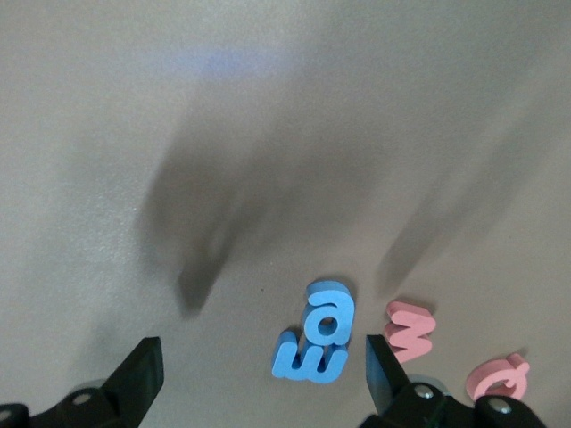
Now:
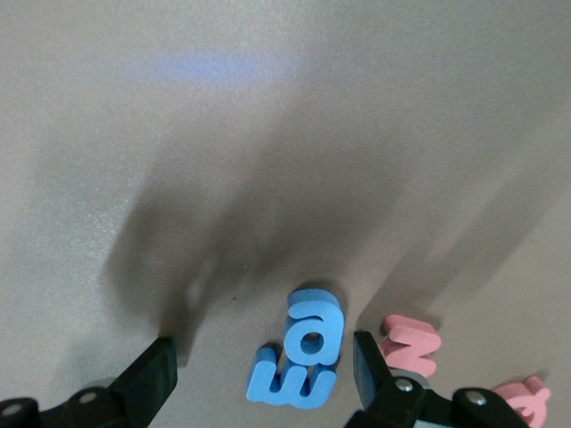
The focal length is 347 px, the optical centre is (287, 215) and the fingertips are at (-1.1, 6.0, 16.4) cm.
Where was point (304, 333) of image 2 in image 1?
[321, 317]
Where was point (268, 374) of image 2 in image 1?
[291, 354]
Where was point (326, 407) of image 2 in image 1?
[338, 382]
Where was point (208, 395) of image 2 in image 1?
[238, 373]
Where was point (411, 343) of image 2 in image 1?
[411, 325]
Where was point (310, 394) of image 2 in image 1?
[325, 370]
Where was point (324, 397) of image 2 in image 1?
[337, 372]
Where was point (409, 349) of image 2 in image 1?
[409, 331]
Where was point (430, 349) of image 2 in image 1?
[427, 331]
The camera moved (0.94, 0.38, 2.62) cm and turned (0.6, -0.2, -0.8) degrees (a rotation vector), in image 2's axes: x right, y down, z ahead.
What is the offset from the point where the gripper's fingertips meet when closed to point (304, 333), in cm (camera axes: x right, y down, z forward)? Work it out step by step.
Match in image 1: (321, 317)
Lens distortion: small
With the camera's turn undone = (321, 317) rotated by (-0.6, 0.2, 0.8) degrees = (321, 321)
Disparity in x = 321 − 304 = 17 px
Pixels from centre = 321 − 287 = 34 px
Depth = (focal length × move right − pixels from centre × move ahead) ÷ disparity = (347 × 0.94 − 34 × 2.62) ÷ 17 = (326.18 − 89.08) ÷ 17 = 237.1 ÷ 17 = 13.9 cm
Right of the camera = (x − centre x) × depth ÷ focal length = (304 − 287) × 13.9 ÷ 347 = 0.7 cm
Down from the camera = (y − centre y) × depth ÷ focal length = (333 − 215) × 13.9 ÷ 347 = 4.7 cm
Offset = (right, down, depth) − fingertips = (0.7, 4.7, 13.9) − (-1.1, 6.0, 16.4) = (1.8, -1.3, -2.5) cm
Is that point where the fingertips would close? maybe
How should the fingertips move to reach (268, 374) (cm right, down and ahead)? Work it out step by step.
Match in image 1: (291, 354)
Lens distortion: small
With the camera's turn undone = (291, 354) rotated by (-0.6, 0.2, 0.8) degrees = (290, 358)
Disparity in x = 290 − 268 = 22 px
Pixels from centre = 290 − 287 = 3 px
Depth = (focal length × move right − pixels from centre × move ahead) ÷ disparity = (347 × 0.94 − 3 × 2.62) ÷ 22 = (326.18 − 7.86) ÷ 22 = 318.32 ÷ 22 = 14.5 cm
Right of the camera = (x − centre x) × depth ÷ focal length = (268 − 287) × 14.5 ÷ 347 = -0.8 cm
Down from the camera = (y − centre y) × depth ÷ focal length = (374 − 215) × 14.5 ÷ 347 = 6.6 cm
Offset = (right, down, depth) − fingertips = (-0.8, 6.6, 14.5) − (-1.1, 6.0, 16.4) = (0.3, 0.6, -1.9) cm
Is that point where the fingertips would close? yes
